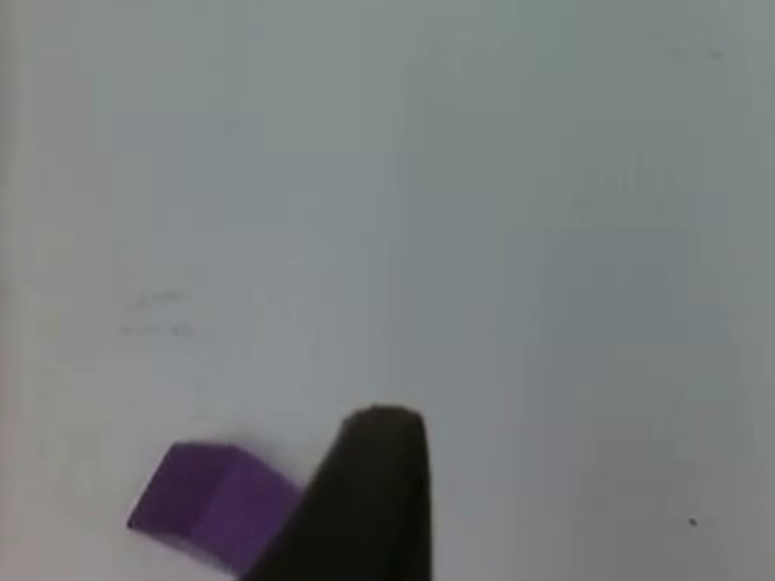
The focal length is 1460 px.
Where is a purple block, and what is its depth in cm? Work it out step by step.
Position in the image: (217, 500)
Endpoints: (193, 551), (243, 450)
Size in pixels = √((243 − 193)² + (551 − 450)²) = 113 px
Real size ≈ 3.1 cm
Depth = focal length × real size / size in pixels = 1460 × 3.1 / 113 = 40.1 cm
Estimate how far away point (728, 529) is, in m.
0.442
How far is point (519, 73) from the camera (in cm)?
53.2
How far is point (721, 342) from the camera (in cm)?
47.4
